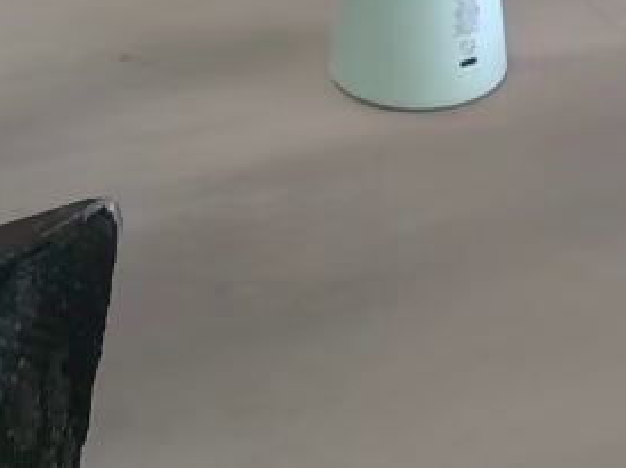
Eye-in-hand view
> Compare the depth of pixel (247, 302) and pixel (305, 448); which is closer to the camera?
Options: pixel (305, 448) | pixel (247, 302)
pixel (305, 448)
> How far does pixel (414, 154) lie from the point of view of this shot?
Options: 0.084 m | 0.352 m | 0.041 m | 0.172 m
0.352 m
> Which sits further from the lens, pixel (90, 90) or pixel (282, 295)?
Options: pixel (90, 90) | pixel (282, 295)
pixel (90, 90)
> I need to know which of pixel (494, 300) and pixel (350, 206) is farther from the camera.
Options: pixel (350, 206) | pixel (494, 300)
pixel (350, 206)
> Please estimate how far pixel (414, 154) lies from pixel (350, 206).
Options: 0.041 m | 0.075 m | 0.138 m | 0.022 m
0.041 m
